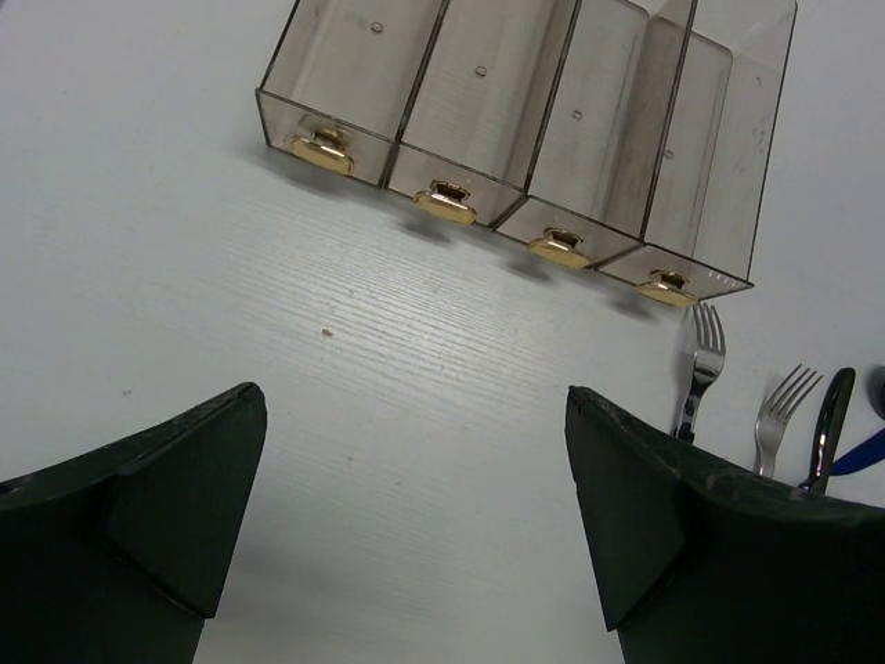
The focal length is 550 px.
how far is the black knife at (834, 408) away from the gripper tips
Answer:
0.42 meters
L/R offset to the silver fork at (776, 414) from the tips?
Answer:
right: 0.26 meters
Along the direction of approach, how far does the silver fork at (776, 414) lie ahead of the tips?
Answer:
0.13 meters
